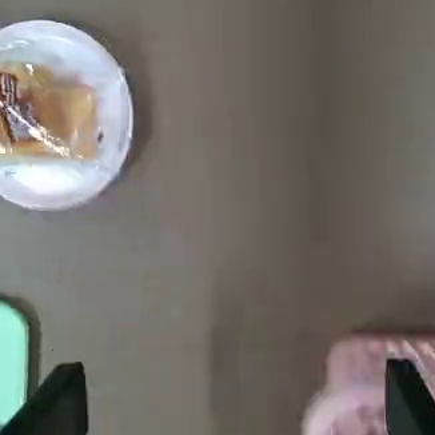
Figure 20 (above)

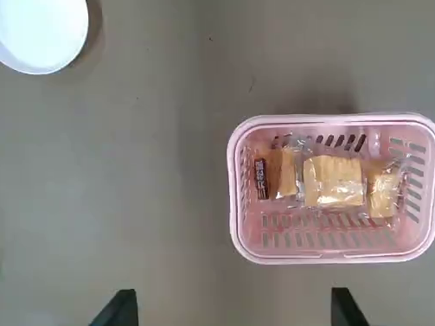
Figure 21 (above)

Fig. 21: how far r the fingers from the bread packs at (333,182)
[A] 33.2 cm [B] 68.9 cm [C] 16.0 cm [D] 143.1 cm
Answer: A
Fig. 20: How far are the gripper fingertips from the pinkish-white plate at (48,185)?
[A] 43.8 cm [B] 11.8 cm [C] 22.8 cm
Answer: A
